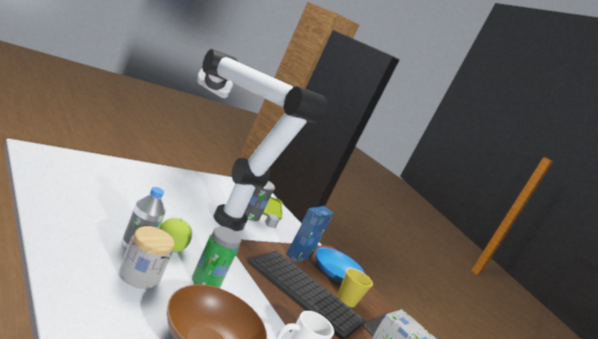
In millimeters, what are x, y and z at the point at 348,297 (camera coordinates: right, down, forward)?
(126, 330, 1249)

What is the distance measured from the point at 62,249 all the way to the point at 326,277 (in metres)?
0.704

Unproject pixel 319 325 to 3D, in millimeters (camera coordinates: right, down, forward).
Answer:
(42, 319, 990)

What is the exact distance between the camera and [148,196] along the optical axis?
102.1 cm

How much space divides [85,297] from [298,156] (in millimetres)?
1808

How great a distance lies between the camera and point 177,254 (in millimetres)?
1112

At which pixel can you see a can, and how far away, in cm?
(259,202), 144.1 cm

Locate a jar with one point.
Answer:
(217, 257)

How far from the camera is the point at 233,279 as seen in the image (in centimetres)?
112.6

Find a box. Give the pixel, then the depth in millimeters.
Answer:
(309, 233), 1319 millimeters

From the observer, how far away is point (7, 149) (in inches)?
47.53

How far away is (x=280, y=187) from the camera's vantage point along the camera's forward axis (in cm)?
265.9

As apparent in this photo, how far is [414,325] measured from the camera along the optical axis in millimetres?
931

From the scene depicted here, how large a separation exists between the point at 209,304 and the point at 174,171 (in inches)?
26.86

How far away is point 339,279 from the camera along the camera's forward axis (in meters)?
1.314

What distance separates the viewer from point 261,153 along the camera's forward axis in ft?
4.158

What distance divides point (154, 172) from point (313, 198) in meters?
1.128
